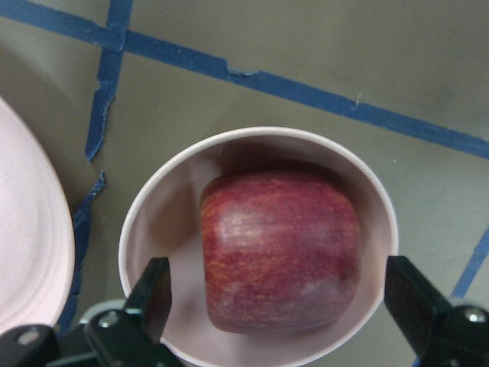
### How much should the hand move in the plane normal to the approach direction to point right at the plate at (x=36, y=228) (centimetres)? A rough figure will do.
13 centimeters to the left / 1 centimeter up

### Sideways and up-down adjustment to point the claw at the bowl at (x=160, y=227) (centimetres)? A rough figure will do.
5 centimeters to the left / 1 centimeter up

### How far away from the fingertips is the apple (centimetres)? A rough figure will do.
approx. 3 centimeters

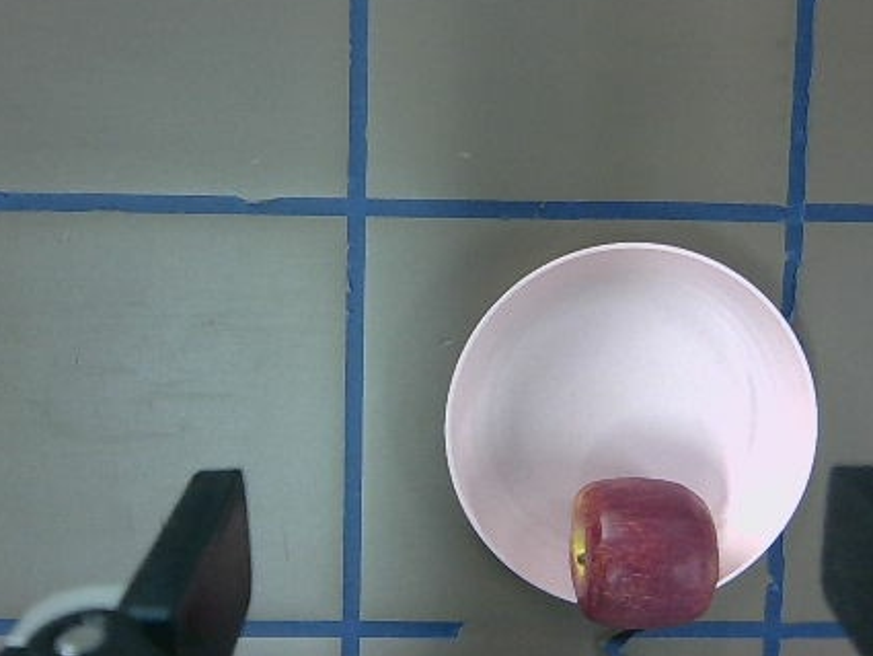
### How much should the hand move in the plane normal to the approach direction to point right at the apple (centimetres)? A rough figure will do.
7 centimeters to the right / 15 centimeters down

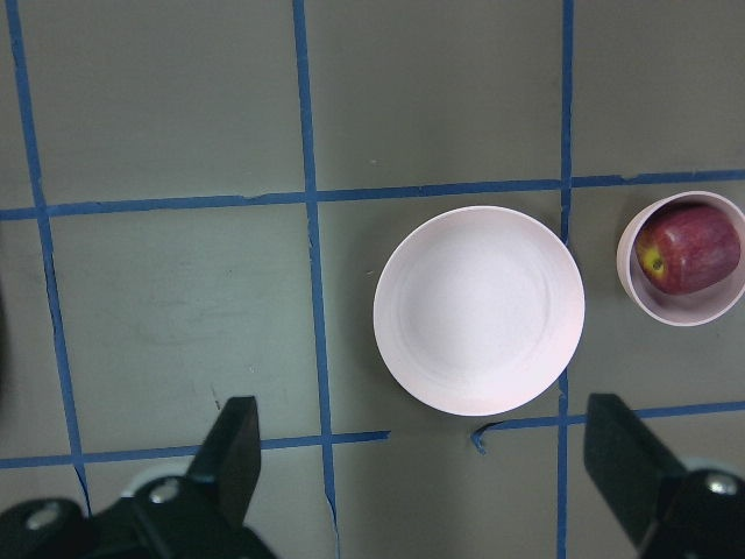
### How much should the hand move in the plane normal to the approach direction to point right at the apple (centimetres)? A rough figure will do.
24 centimeters to the right / 0 centimeters up

